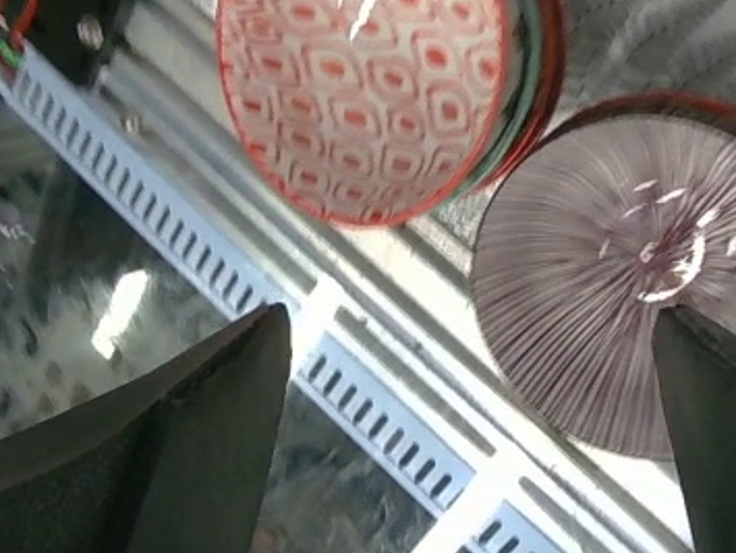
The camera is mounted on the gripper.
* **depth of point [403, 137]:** 11.9in
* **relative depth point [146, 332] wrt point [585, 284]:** 8.0in
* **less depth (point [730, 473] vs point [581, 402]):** point [730, 473]
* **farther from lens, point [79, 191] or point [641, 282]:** point [79, 191]
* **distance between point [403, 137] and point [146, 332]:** 10.1in
